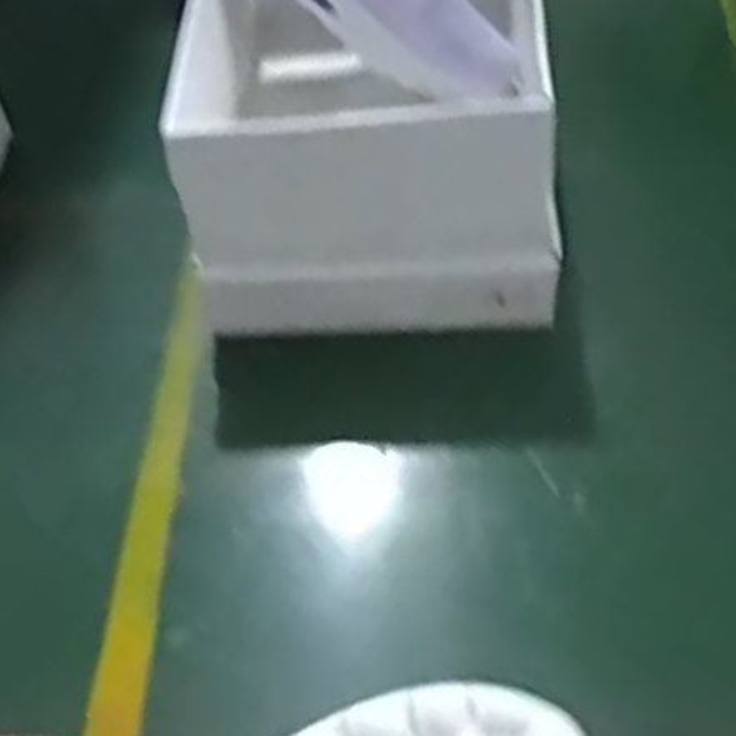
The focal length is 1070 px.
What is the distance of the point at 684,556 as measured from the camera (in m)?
0.503

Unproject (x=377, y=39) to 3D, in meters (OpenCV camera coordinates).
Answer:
(0.006, -0.201, 0.646)

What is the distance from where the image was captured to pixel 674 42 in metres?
0.714

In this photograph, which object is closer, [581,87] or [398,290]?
[398,290]

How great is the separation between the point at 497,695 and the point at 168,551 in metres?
0.222

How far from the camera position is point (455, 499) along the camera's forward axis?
0.521 metres

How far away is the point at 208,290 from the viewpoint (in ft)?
1.855

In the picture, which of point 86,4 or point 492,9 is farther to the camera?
point 86,4

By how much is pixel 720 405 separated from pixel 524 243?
130 mm

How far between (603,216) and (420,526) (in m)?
0.218

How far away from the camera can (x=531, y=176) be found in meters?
0.515

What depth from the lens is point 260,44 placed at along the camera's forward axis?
28.75 inches

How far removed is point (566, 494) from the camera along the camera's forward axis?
52.3 centimetres

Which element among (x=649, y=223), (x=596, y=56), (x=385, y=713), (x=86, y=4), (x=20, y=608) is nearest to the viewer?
(x=385, y=713)

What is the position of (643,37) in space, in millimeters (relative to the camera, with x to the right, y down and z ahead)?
(185, -222, 709)

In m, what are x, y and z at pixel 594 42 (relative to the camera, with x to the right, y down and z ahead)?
(0.149, -0.213, 0.692)

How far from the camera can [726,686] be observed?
0.470 m

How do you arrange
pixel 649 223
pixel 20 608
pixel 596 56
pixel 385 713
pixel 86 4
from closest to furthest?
pixel 385 713 < pixel 20 608 < pixel 649 223 < pixel 596 56 < pixel 86 4

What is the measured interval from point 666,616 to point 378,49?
37.1 centimetres

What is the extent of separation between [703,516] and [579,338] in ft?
0.378

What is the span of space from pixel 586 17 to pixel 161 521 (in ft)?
1.434

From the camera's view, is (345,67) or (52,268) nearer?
(52,268)

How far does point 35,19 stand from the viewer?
3.310 ft
